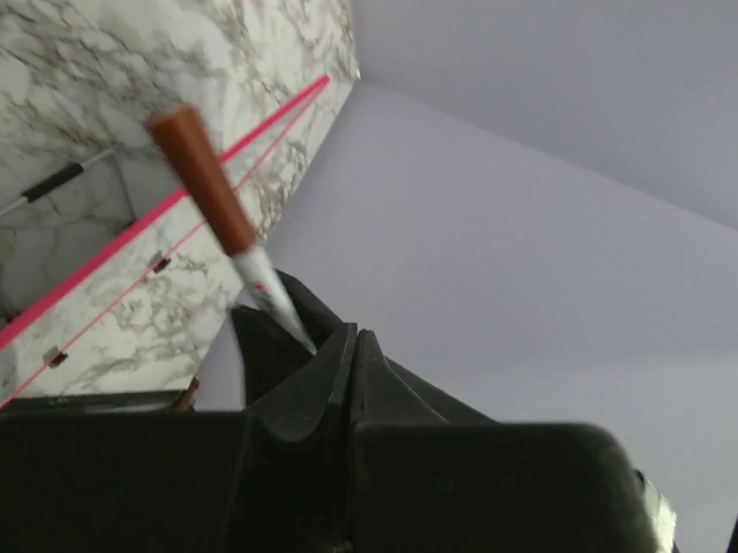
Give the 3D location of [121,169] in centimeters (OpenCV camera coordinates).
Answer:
(-25.5, -11.4, 45.6)

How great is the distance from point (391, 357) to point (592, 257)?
16.89 inches

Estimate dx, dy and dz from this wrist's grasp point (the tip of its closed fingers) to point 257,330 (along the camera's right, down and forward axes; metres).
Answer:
(-0.028, -0.004, -0.012)

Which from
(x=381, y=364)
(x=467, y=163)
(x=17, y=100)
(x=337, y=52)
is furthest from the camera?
(x=467, y=163)

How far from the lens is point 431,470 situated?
0.032 meters

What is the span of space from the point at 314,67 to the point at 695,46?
538 millimetres

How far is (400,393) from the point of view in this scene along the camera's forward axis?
8.9 cm

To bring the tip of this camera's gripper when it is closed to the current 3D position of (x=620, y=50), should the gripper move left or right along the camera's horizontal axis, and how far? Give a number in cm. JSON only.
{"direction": "right", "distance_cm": 35.0}

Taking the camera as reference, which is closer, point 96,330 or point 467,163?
point 96,330

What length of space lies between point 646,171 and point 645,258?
16.2 centimetres

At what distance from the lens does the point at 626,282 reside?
0.843 metres

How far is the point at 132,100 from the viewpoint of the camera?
1.412 ft

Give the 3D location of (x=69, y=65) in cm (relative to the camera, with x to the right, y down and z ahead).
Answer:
(-24.3, -17.4, 35.9)

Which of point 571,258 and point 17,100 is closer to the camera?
point 17,100

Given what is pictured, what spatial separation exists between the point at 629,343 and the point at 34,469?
3.075ft

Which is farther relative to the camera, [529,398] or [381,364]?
[529,398]

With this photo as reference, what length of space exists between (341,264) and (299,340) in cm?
76.5

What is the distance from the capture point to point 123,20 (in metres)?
0.384

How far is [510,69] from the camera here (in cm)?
74.4

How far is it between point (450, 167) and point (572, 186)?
24.4 cm

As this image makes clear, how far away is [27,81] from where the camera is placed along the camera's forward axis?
0.334 m

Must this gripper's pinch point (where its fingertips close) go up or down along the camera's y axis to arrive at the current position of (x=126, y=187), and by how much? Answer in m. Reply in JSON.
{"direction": "up", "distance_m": 0.119}

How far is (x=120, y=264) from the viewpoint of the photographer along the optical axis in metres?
0.518

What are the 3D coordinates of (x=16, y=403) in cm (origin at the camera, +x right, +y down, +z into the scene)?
(-37.0, 12.7, 46.5)

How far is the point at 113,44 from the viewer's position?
1.266 ft

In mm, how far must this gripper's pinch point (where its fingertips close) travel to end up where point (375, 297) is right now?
731

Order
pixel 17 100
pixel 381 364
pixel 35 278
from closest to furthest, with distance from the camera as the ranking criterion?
1. pixel 381 364
2. pixel 17 100
3. pixel 35 278
